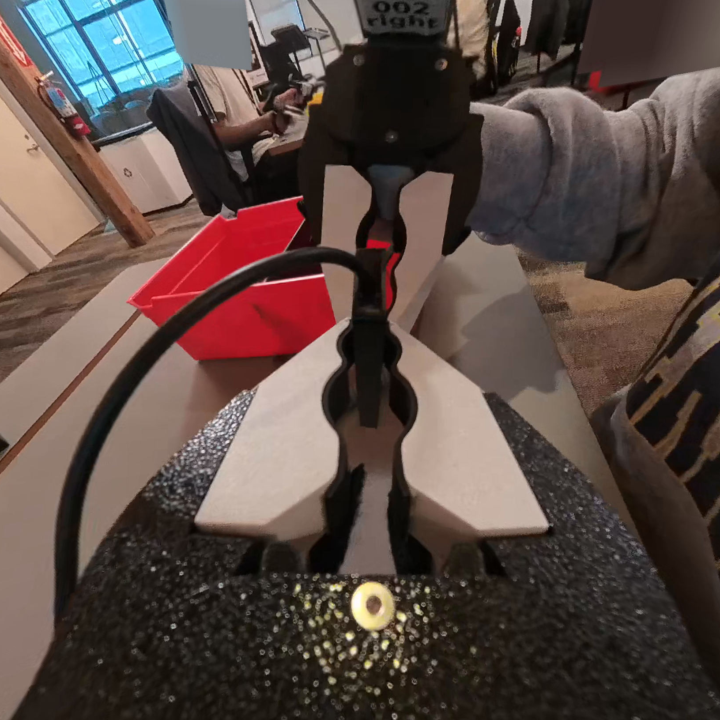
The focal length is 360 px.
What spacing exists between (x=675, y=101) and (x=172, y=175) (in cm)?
476.7

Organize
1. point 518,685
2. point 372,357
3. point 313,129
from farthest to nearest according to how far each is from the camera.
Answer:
point 313,129
point 372,357
point 518,685

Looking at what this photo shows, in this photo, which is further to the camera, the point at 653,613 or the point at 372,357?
the point at 372,357

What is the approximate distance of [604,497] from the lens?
218 millimetres

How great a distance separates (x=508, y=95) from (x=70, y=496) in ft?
16.433

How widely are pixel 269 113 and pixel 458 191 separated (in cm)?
202.3

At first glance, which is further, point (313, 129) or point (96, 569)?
point (313, 129)

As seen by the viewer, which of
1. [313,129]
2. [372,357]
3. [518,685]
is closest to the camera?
[518,685]

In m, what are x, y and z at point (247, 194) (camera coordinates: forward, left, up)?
(1.992, 0.622, 0.928)

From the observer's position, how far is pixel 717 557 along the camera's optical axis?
0.169 metres

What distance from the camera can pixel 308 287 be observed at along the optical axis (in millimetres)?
318

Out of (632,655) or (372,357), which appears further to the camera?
(372,357)

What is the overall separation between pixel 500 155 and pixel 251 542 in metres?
0.280

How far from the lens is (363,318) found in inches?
4.22

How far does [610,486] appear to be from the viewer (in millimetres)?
220

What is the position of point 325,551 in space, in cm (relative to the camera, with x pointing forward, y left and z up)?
(24.1, 2.3, -12.8)

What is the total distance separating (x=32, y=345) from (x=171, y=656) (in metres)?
3.201

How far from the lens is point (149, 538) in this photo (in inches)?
2.46

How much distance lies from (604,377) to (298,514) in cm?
127.3

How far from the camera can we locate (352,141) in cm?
17.5

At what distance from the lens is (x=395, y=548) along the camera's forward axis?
230 mm

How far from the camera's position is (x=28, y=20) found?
4.032m

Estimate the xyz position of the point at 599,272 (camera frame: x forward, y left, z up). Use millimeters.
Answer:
(329, -226, 83)
